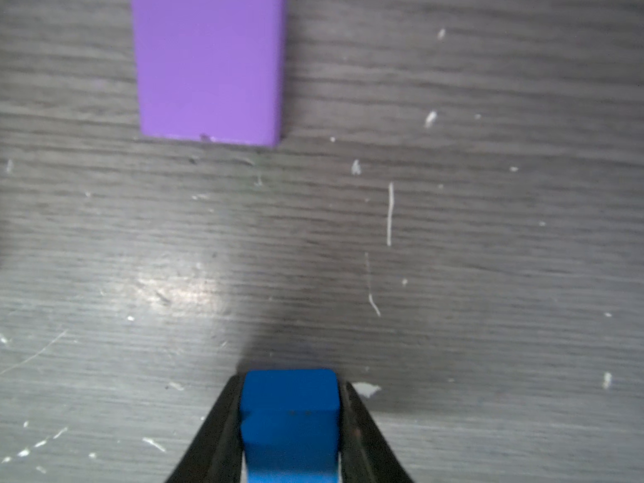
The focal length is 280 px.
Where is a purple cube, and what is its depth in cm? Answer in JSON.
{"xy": [208, 28], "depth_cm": 5.4}
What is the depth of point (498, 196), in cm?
7.6
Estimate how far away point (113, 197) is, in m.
0.08
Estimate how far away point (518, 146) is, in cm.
7.3
